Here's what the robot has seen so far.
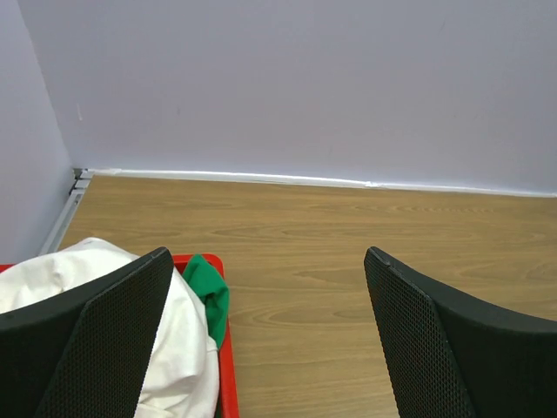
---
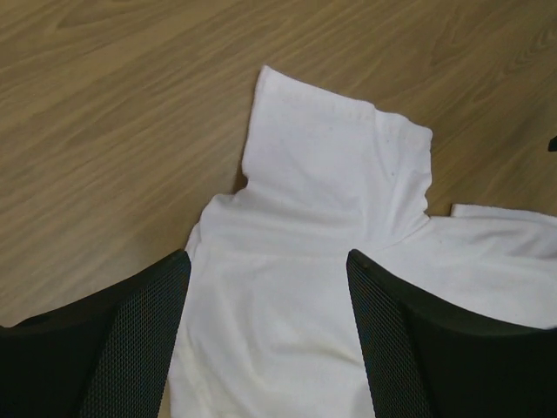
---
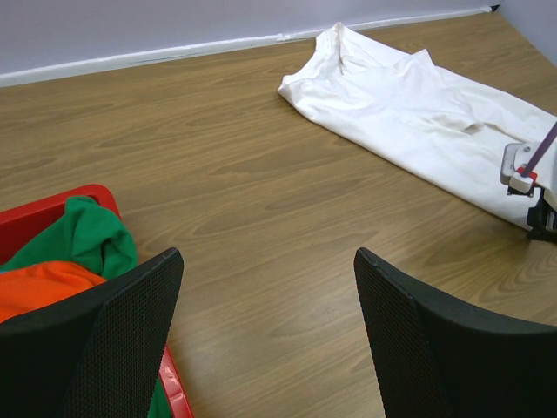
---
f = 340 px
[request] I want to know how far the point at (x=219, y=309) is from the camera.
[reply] Roughly 37 cm.
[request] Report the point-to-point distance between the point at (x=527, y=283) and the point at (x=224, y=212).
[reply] Roughly 40 cm.
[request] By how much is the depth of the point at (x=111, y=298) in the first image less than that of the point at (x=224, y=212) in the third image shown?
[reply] 33 cm.
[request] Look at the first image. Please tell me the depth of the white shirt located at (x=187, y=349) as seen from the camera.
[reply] Roughly 30 cm.
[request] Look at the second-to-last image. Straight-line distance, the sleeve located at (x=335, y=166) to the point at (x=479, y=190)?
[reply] Roughly 17 cm.
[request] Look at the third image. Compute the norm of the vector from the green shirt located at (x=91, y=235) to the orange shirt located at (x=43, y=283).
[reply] Roughly 5 cm.
